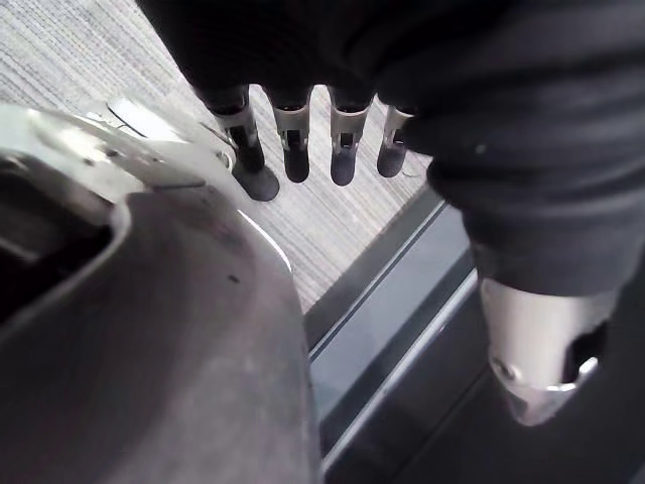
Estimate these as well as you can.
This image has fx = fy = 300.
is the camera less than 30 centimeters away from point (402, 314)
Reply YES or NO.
NO

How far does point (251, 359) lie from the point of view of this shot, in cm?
9.6 centimeters

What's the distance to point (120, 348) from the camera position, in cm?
7.2 centimeters

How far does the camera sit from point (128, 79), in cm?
50.0 centimeters

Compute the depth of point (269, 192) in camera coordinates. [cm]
58.1 centimeters

